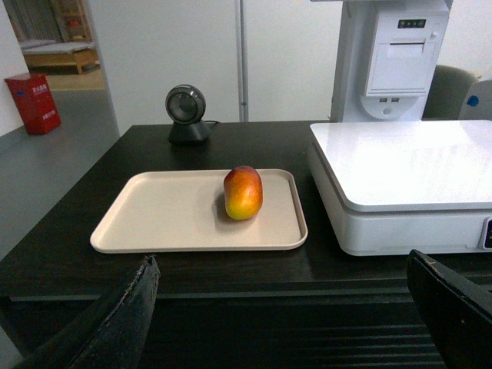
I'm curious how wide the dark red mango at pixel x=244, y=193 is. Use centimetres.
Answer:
That'd be about 5.8 cm.
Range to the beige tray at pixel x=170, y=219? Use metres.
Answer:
0.479 m.
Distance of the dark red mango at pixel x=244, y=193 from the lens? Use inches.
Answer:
17.6 in.
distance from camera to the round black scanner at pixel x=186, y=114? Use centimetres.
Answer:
I'd say 72.0 cm.
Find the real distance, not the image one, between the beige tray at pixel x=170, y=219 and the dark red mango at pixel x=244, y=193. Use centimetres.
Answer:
About 12.6 cm apart.
